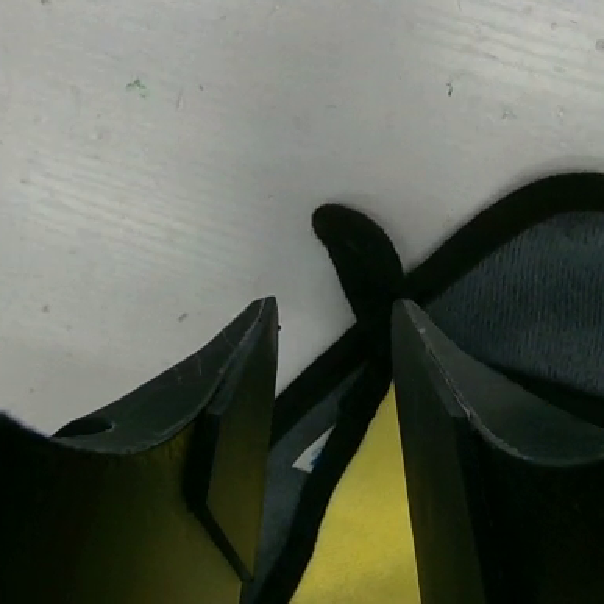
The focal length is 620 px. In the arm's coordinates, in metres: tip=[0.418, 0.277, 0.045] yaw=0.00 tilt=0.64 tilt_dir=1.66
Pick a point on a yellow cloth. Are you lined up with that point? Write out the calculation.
Yellow cloth: pixel (362, 564)
Spot straight below the gripper: (341, 274)
Offset right in the picture ~ 0.007 m
Offset up in the picture ~ -0.107 m
Picture right, in the arm's axes = (cos(yaw), sin(yaw)) = (cos(0.00), sin(0.00)) = (1.000, 0.000)
Picture up, in the arm's axes = (-sin(yaw), cos(yaw)) = (0.000, 1.000)
Move = offset right * picture right + offset up * picture up = 0.007 * (1.000, 0.000) + (-0.107) * (0.000, 1.000) = (0.007, -0.107) m
Target = tip + move = (0.418, 0.277) + (0.007, -0.107) = (0.425, 0.170) m
Length of the move = sqrt(0.007**2 + (-0.107)**2) = 0.107 m
Lined up (within 0.02 m)? 0.107 >= 0.02, so no
